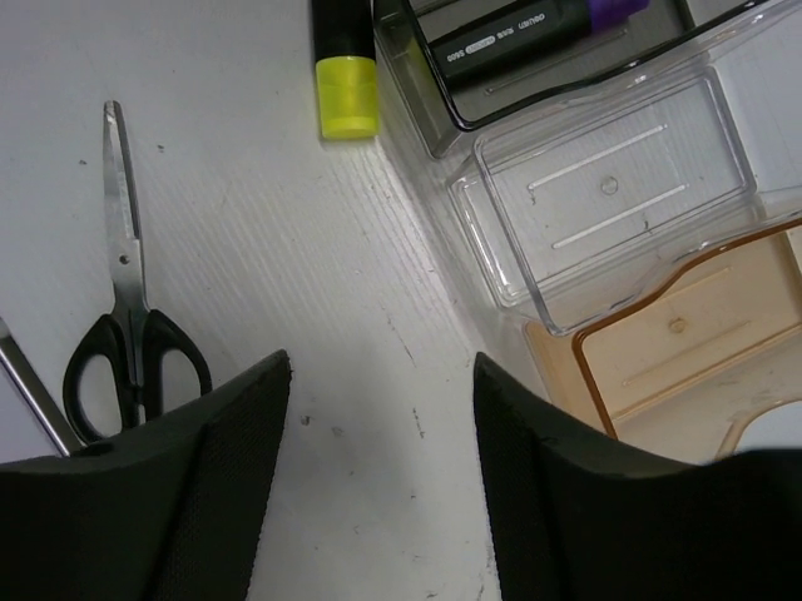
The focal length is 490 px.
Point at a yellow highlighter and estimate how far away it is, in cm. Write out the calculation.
Position in the image: (341, 21)
Edges: (315, 71), (375, 66)
Apparent size = √((375 - 315)² + (71 - 66)²) = 60 px
Actual size ≈ 2.7 cm
Depth = focal length × actual size / apparent size = 490 × 2.7 / 60 = 22.1 cm
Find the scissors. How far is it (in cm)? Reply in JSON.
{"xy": [134, 334], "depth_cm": 22.3}
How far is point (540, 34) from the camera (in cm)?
22.0
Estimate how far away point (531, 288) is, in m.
0.236
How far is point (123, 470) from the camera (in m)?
0.061
